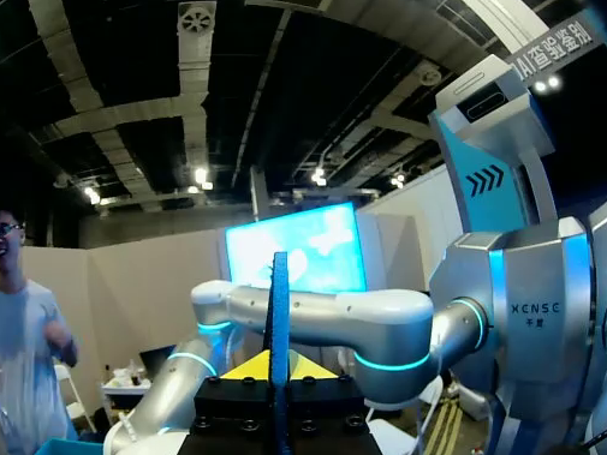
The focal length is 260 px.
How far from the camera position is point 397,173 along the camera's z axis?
7.19 meters

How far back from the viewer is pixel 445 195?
267.0cm

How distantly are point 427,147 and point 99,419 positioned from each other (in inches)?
345.47

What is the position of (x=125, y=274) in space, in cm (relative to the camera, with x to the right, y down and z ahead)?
(-173.8, 42.3, 202.0)

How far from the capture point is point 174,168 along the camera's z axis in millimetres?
6191

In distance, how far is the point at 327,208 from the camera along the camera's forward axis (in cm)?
184.1

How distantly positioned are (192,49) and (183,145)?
9.036 feet

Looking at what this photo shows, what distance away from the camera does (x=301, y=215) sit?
6.185 feet

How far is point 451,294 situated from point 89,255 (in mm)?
2975

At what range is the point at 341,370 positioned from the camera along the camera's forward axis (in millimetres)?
2037

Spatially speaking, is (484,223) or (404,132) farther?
(404,132)

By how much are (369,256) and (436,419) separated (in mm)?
1701

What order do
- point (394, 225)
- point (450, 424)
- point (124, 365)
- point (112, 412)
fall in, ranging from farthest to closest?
point (394, 225) → point (124, 365) → point (450, 424) → point (112, 412)

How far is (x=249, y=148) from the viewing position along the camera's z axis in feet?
20.39

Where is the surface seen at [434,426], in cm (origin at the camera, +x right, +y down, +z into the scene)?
(109.2, 150.6, 133.4)

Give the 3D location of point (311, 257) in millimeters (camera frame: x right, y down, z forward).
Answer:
(62, 219, 1857)

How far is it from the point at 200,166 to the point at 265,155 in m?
1.76

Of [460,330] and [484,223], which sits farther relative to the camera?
[484,223]

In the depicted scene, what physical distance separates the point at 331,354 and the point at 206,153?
5508 mm

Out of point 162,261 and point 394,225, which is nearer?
point 162,261

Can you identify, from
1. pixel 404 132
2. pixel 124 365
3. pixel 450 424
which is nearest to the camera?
pixel 450 424

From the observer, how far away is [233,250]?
2.01 m

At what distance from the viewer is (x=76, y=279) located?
1.76 meters
